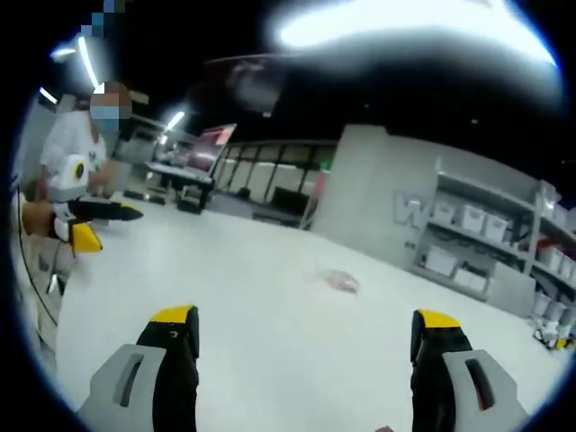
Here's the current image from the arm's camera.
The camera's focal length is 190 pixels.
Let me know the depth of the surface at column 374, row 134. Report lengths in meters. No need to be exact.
3.7

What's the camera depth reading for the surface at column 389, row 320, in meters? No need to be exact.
0.3

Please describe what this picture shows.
A wide-angle view shows a gripper's two jaws over a tabletop in a workshop-like room, with a person standing at the left and shelves holding containers at the right.

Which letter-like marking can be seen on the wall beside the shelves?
A large letter W

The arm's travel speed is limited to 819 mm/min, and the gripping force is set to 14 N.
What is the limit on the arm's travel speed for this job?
The arm's travel speed is limited to 819 mm/min.

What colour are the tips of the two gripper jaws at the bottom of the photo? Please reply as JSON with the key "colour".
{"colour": "yellow"}

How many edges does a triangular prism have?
A triangular prism has nine edges.

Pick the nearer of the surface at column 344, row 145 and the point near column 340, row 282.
point near column 340, row 282

